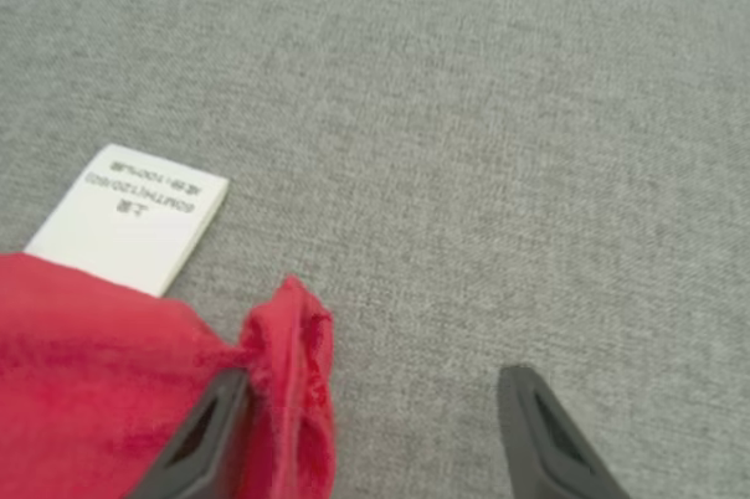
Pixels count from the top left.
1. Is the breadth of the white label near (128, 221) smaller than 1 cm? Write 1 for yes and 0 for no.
0
